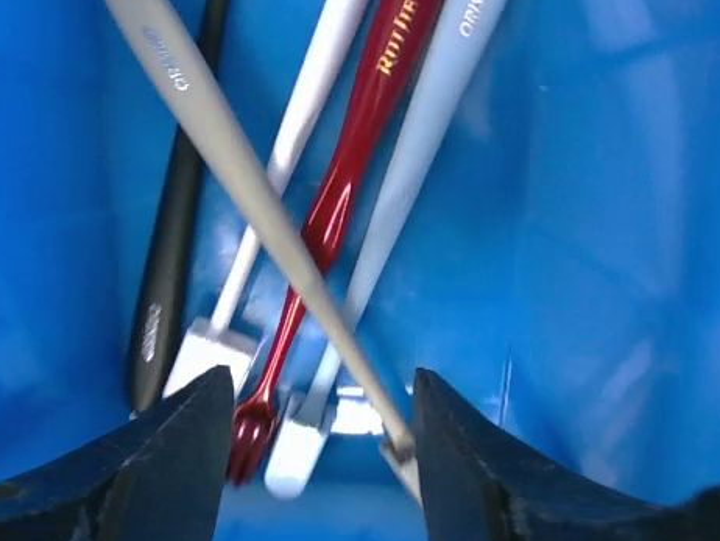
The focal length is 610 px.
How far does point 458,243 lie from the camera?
189 mm

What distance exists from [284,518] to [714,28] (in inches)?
6.48

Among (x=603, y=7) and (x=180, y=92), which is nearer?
(x=603, y=7)

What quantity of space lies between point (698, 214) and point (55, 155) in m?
0.150

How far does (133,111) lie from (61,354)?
7.5 cm

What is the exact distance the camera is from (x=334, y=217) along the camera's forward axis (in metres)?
0.180

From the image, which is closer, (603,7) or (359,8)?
(603,7)

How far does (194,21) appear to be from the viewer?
17.9 centimetres

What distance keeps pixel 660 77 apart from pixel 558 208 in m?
0.055

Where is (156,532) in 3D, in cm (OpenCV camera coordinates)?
(-3.1, 3.9, 8.9)

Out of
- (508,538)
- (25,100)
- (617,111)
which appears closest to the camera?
(508,538)

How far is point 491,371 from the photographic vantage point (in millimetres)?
197

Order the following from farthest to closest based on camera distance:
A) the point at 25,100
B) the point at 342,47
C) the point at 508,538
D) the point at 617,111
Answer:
1. the point at 342,47
2. the point at 25,100
3. the point at 617,111
4. the point at 508,538

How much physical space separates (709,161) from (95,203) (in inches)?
6.26

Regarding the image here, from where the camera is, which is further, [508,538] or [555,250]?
[555,250]

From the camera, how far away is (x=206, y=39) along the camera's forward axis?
0.175 metres

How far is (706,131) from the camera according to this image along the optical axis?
90mm

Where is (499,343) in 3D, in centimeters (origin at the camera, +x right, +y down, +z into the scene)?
(4.4, 2.3, 19.4)

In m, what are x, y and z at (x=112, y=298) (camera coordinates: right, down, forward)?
(-0.079, 0.009, 0.192)

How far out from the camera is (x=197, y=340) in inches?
7.27

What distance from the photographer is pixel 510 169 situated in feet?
0.602

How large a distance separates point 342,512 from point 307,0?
153mm

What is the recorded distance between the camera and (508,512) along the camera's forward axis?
66mm
